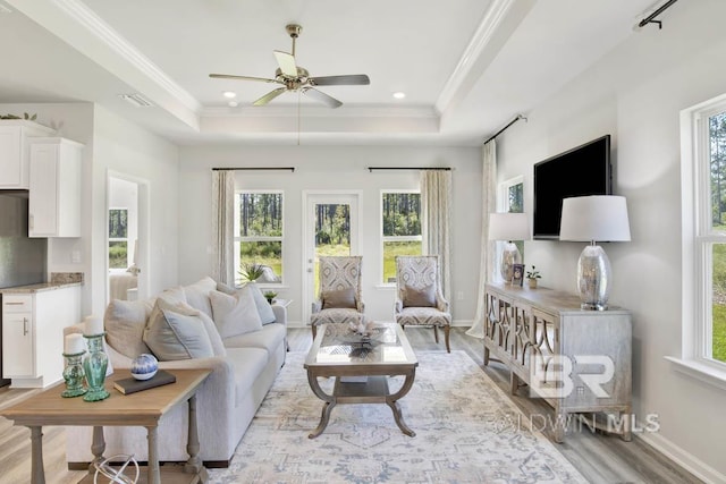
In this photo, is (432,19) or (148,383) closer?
(148,383)

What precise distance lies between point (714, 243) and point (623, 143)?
954mm

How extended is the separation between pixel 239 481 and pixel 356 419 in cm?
96

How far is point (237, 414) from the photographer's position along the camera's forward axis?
2467 millimetres

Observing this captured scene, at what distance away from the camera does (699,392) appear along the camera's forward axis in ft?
7.26

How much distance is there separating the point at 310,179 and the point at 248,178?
36.7 inches

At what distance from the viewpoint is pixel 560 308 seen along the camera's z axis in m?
2.67

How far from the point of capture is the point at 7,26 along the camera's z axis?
8.73 ft

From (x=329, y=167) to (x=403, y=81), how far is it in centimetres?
203

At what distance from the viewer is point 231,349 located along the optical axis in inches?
123

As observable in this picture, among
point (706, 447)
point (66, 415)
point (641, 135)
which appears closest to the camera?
point (66, 415)

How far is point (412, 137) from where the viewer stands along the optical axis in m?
5.50

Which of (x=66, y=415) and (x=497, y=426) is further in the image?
(x=497, y=426)

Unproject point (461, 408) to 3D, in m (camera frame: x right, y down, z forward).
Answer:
(0.75, 1.28, 3.08)

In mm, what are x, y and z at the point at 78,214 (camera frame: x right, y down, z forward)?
(-2894, -277, 4082)

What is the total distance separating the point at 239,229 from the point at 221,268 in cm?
67

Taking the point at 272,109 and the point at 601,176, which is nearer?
the point at 601,176

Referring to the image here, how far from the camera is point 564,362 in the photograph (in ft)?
8.50

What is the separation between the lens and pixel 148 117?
4.63m

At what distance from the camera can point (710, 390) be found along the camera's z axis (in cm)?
214

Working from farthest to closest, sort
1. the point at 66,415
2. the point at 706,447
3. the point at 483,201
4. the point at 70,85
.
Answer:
the point at 483,201 → the point at 70,85 → the point at 706,447 → the point at 66,415

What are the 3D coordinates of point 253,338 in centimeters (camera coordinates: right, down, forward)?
(-93, 82, 342)

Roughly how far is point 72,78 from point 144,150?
1665mm
